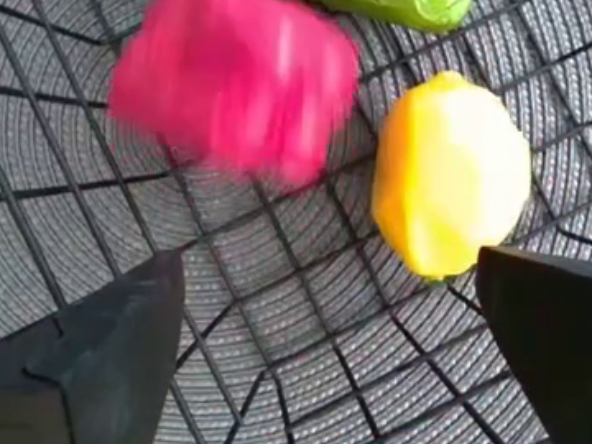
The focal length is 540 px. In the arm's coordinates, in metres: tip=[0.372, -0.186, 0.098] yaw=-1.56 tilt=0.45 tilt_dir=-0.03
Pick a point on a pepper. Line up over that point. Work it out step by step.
Pepper: at (454, 178)
Where the gripper would land: (304, 248)
Gap right in the image ~ 0.047 m
Gap up in the image ~ 0.024 m
Image right, in the arm's axes = (cos(yaw), sin(yaw)) = (cos(-1.56), sin(-1.56)) = (0.011, -1.000)
Image up, in the arm's axes = (-sin(yaw), cos(yaw)) = (1.000, 0.011)
Move = gap right * image right + gap up * image up = 0.047 * (0.011, -1.000) + 0.024 * (1.000, 0.011) = (0.025, -0.047) m
Goal = tip + move = (0.372, -0.186) + (0.025, -0.047) = (0.397, -0.233) m
Distance to move = sqrt(0.025**2 + (-0.047)**2) = 0.053 m
Lined up already (within 0.02 m)? 0.053 >= 0.02, so no
